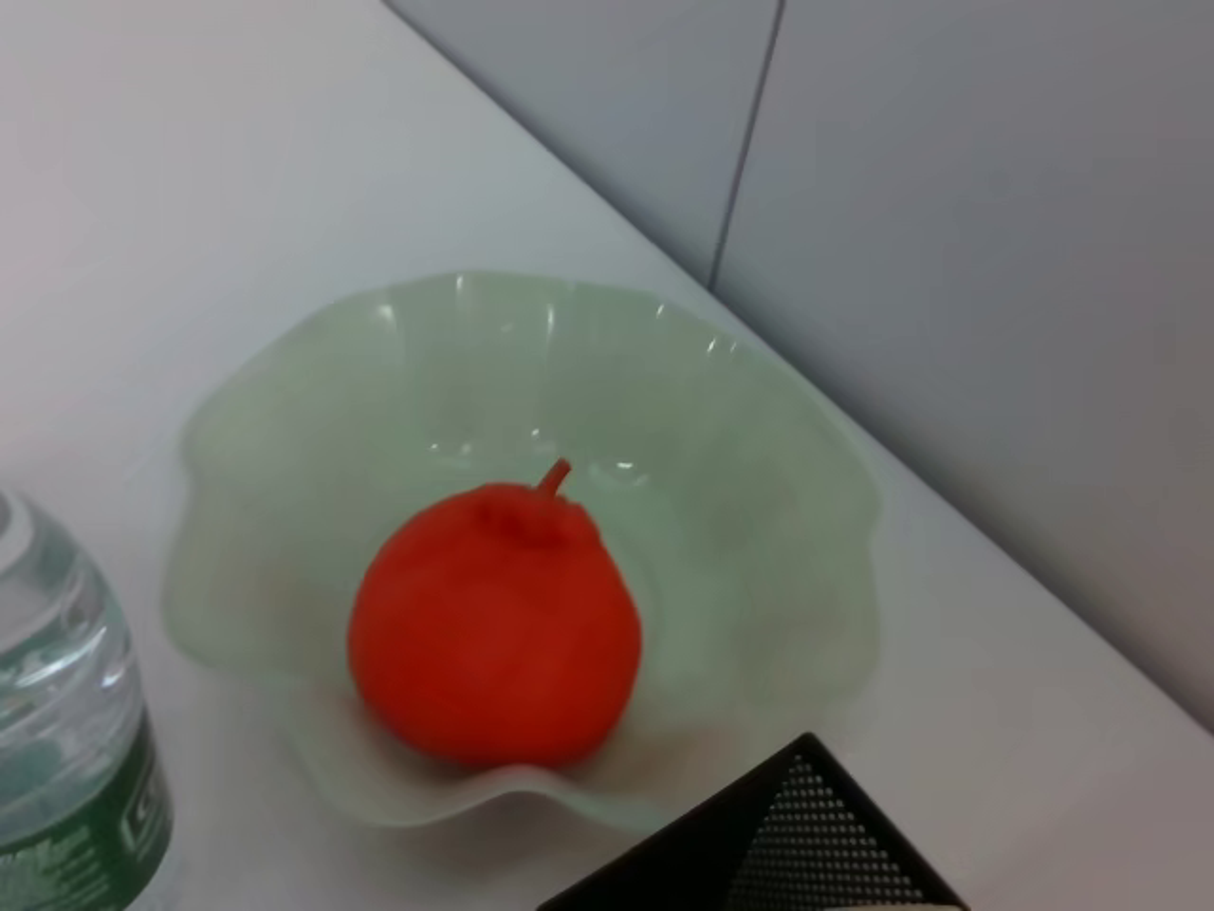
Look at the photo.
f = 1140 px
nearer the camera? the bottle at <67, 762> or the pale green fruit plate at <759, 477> Closer: the bottle
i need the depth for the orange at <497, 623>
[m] It's 0.307 m away.
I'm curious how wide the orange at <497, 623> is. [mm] Maybe 78 mm.
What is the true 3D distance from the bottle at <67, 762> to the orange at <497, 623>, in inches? Best guess: 4.4 in.
